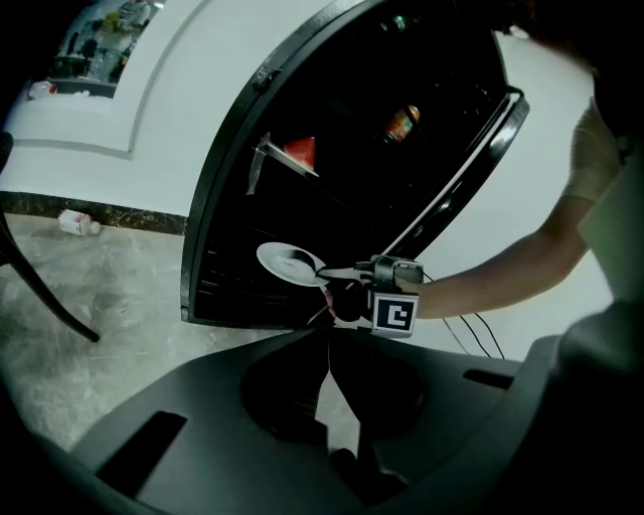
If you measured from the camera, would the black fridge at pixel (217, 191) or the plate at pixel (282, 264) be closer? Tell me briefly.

The black fridge, it seems.

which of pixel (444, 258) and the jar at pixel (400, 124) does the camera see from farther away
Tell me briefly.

Pixel (444, 258) is the farther one.

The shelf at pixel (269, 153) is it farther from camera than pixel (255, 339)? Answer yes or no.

No

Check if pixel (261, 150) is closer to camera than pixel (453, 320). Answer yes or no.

Yes

